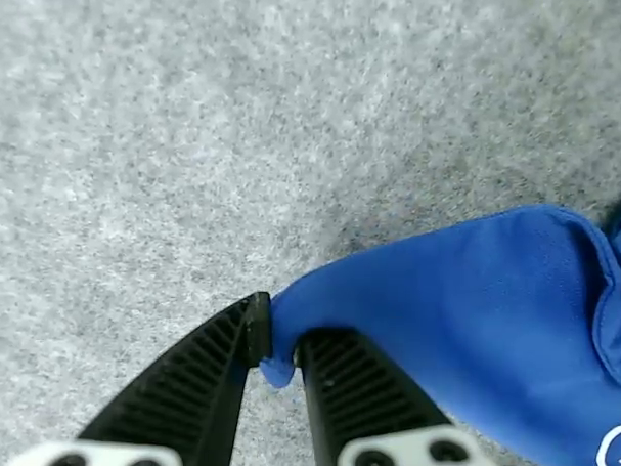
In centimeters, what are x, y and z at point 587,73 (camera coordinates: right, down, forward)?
(8.0, -4.6, 13.7)

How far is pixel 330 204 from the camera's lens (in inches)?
5.91

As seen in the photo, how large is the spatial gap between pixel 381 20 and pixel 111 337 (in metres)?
0.140

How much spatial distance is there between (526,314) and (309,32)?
10.4 cm

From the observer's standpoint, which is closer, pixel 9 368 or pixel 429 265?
pixel 429 265

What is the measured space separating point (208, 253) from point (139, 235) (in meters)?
0.023

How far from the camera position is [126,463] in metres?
0.070

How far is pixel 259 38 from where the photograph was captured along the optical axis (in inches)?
5.07

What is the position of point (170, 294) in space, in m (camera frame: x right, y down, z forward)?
(-0.049, 0.022, 0.163)

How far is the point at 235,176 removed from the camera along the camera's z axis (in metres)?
0.145

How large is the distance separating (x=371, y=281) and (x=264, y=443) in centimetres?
10.0

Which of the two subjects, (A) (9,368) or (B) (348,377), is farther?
(A) (9,368)

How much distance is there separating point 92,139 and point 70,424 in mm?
122

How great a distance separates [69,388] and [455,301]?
0.149m

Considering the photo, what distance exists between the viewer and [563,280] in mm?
144

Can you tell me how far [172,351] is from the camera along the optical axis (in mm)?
101

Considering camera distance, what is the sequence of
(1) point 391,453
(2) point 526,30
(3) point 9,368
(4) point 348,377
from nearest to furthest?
(1) point 391,453 → (4) point 348,377 → (2) point 526,30 → (3) point 9,368

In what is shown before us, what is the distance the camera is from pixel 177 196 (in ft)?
0.482

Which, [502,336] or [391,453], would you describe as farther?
[502,336]

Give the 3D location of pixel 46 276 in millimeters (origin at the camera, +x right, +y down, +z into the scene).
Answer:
(-91, 15, 158)

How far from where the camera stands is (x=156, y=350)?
6.81 inches

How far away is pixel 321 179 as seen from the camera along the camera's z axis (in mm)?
147

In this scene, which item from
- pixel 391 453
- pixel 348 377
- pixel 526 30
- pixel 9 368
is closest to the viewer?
pixel 391 453
